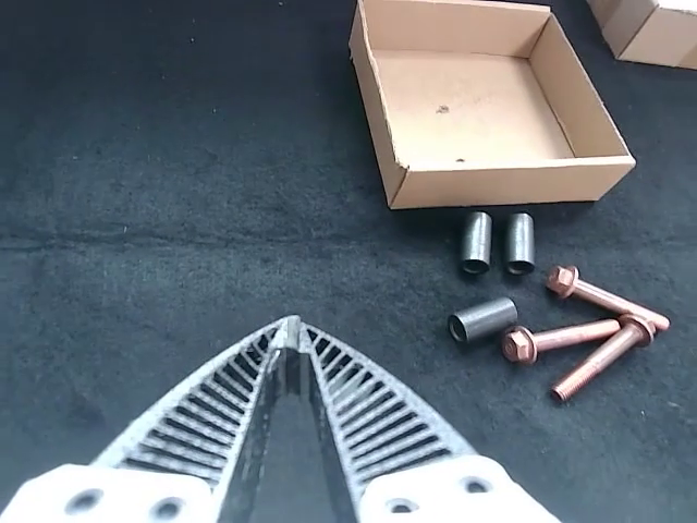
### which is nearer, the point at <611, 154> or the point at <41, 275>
point at <41, 275>

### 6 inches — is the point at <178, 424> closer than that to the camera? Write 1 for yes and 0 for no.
1

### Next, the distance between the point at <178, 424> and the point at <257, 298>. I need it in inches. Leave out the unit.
6.4

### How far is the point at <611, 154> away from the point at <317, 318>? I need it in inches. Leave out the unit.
8.3

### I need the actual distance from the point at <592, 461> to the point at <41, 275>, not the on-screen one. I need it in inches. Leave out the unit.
11.2

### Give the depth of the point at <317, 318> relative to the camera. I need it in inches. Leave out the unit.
9.9

